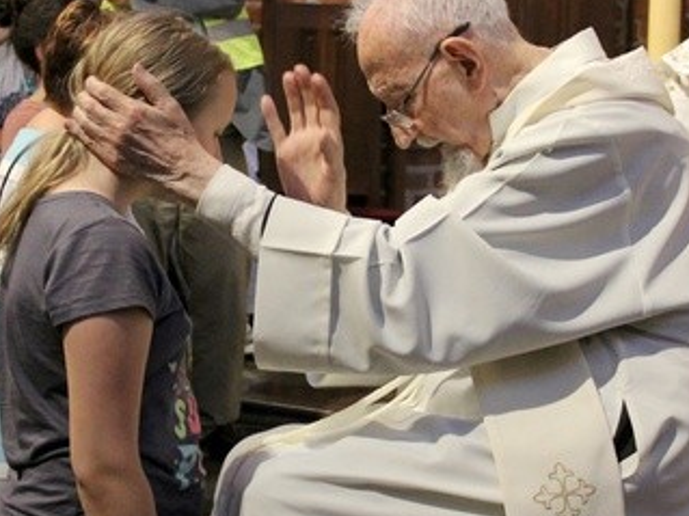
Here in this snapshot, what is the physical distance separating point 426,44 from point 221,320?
172 centimetres

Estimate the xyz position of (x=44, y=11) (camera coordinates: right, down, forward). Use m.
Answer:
(-0.67, -0.55, 3.76)

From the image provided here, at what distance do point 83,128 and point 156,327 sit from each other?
267 mm

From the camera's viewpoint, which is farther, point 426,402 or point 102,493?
point 426,402

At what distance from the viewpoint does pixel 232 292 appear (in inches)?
158

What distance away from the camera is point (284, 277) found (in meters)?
2.19

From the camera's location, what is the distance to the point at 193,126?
222cm

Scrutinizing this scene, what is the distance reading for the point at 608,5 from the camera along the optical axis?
7.46 metres

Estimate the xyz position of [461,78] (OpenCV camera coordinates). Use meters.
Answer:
(0.17, -0.25, 2.41)

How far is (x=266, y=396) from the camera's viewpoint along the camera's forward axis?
5.09m

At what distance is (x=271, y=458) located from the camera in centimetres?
228

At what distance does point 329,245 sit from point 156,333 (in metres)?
0.25

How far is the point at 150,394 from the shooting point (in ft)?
7.06

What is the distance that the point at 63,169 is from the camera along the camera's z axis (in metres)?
2.18

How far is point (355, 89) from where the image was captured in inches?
271

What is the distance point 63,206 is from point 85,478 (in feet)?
1.12

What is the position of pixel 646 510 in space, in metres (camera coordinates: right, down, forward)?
(0.38, 0.32, 2.16)

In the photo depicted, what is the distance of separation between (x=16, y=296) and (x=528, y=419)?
0.66 meters

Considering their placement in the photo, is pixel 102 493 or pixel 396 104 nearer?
pixel 102 493

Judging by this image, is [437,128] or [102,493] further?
[437,128]

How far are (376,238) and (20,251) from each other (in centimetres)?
45
